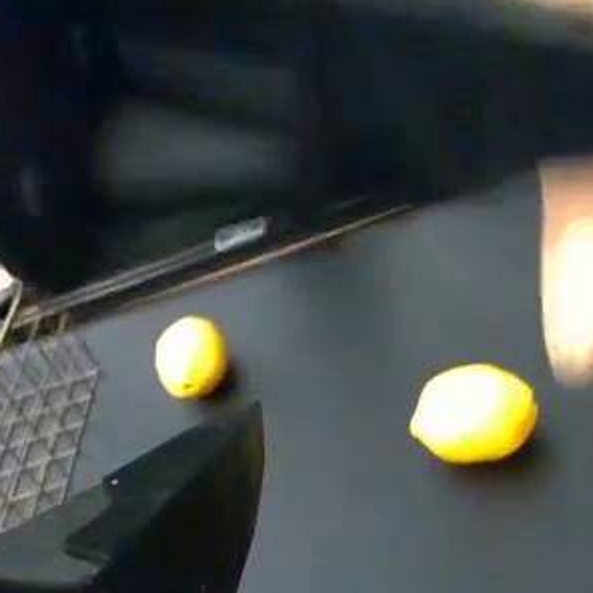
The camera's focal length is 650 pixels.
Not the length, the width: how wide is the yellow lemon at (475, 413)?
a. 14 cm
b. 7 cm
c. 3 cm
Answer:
b.
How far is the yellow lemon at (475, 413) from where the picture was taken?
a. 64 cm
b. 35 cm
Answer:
b.
